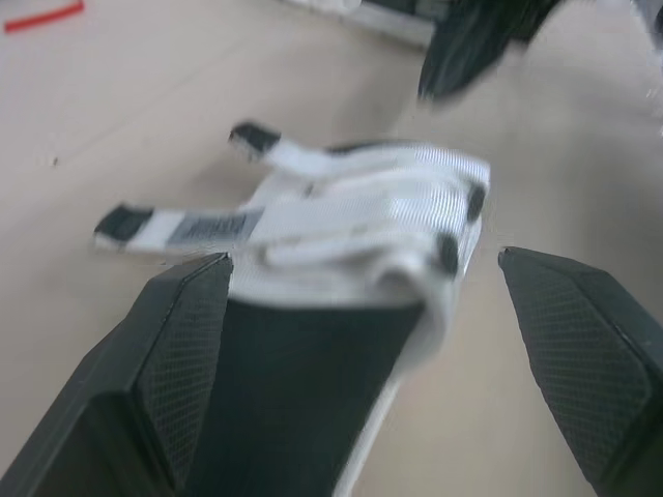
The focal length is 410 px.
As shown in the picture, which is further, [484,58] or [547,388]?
[484,58]

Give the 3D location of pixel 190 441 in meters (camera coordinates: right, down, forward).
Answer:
(-0.025, 0.034, 0.071)

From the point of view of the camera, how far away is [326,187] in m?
0.171

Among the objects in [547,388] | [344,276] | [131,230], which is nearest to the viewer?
[547,388]

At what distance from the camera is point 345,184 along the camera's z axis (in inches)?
6.55

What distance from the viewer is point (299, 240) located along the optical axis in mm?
148

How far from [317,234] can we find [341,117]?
18.1cm

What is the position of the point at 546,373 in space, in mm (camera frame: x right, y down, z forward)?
(42, 26, 81)

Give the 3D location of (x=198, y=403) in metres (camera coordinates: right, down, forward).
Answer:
(-0.025, 0.029, 0.075)

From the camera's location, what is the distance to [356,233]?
137 millimetres

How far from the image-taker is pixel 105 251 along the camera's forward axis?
0.635 ft

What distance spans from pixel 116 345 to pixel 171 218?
138 mm

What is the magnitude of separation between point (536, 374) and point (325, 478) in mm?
64

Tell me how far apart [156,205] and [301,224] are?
0.105m

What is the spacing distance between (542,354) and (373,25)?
393 mm

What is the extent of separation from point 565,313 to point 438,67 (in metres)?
0.161

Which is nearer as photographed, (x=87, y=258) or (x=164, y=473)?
(x=164, y=473)

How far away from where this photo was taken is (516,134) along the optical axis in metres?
0.318

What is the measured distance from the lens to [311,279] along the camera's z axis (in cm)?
14.3

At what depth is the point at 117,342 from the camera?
0.062 meters

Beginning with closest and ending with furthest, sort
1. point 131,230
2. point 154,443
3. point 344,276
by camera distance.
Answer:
point 154,443
point 344,276
point 131,230

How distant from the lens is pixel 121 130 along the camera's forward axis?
26.0 centimetres

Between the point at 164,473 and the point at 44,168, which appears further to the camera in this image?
the point at 44,168
